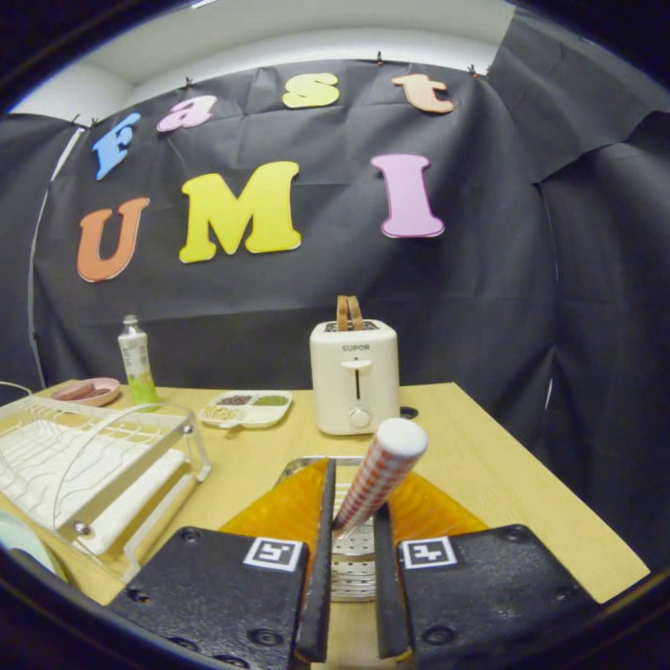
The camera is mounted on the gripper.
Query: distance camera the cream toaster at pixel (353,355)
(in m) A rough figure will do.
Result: 0.39
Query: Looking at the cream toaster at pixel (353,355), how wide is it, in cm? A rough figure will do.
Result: 11
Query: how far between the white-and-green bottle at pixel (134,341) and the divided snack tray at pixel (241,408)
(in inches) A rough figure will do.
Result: 10
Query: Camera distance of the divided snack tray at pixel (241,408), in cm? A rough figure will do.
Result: 50
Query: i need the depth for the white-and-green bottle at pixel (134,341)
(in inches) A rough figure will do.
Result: 18
